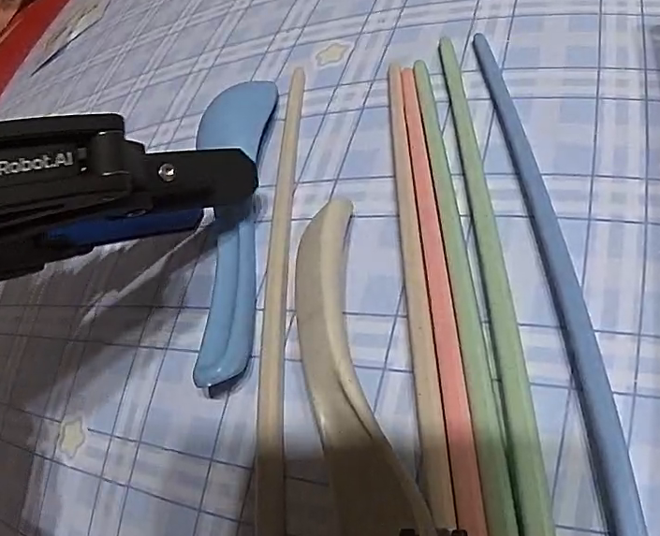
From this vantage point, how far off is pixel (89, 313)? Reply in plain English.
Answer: The camera is separated from pixel (89, 313) by 23.6 centimeters.
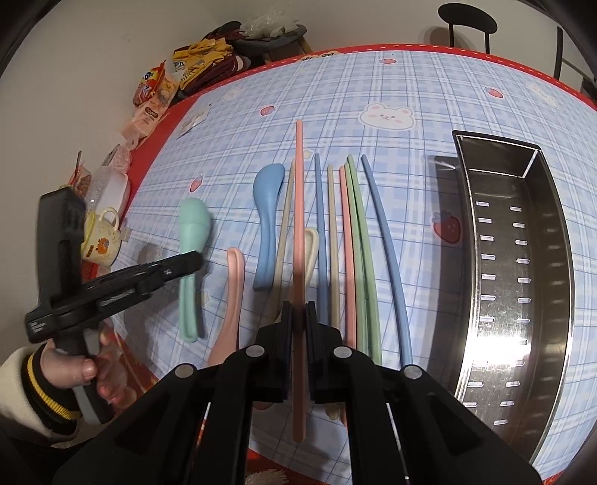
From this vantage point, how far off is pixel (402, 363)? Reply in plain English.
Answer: The camera is separated from pixel (402, 363) by 13.4 centimeters.
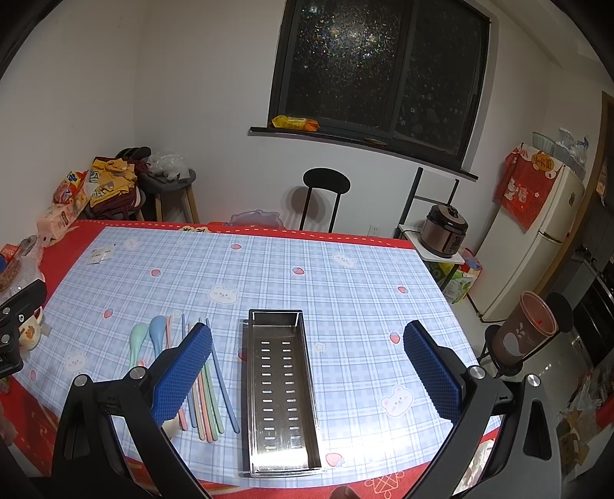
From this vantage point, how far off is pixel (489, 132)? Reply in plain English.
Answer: The camera is separated from pixel (489, 132) by 113.2 centimeters.
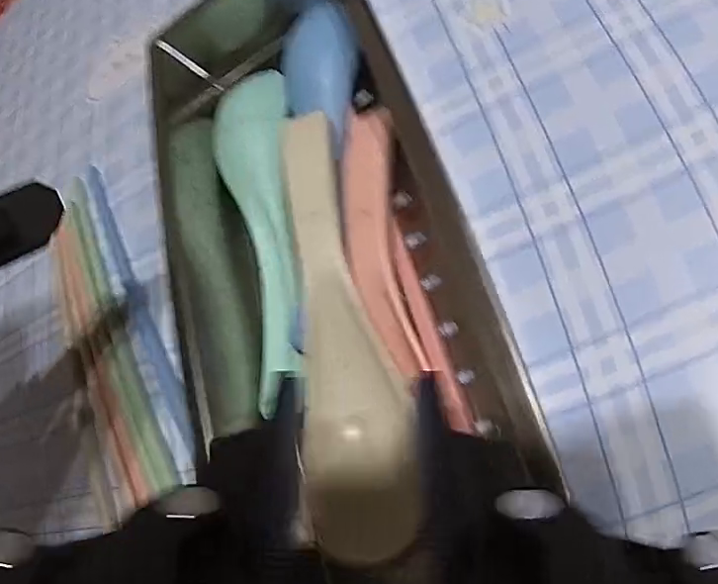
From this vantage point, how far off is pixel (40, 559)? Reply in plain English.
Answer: The camera is separated from pixel (40, 559) by 6.6 centimeters.
